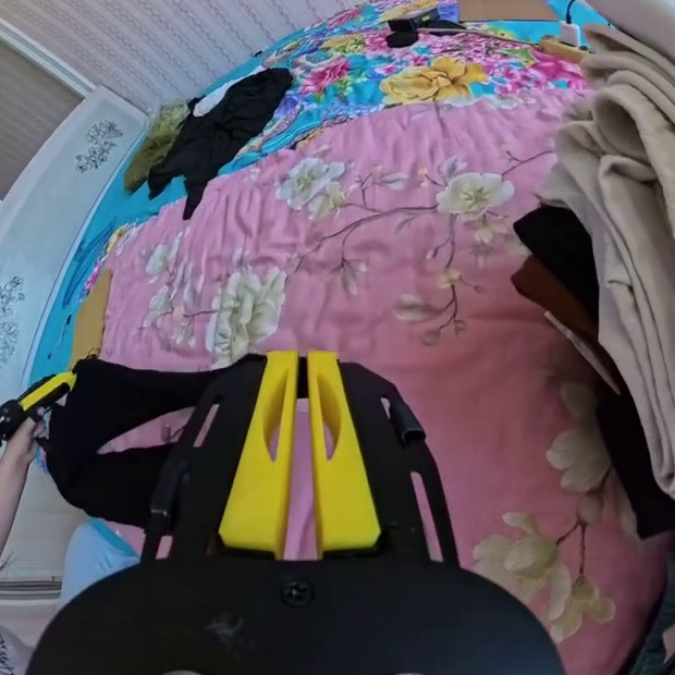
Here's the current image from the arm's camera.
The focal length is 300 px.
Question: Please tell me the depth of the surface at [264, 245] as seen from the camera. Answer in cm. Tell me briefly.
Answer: About 50 centimetres from the camera.

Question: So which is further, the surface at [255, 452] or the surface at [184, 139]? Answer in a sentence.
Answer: The surface at [184, 139] is the more distant one.

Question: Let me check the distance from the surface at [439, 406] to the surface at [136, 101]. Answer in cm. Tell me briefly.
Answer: roughly 236 centimetres

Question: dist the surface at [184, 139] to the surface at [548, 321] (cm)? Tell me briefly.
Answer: Roughly 121 centimetres in a straight line.

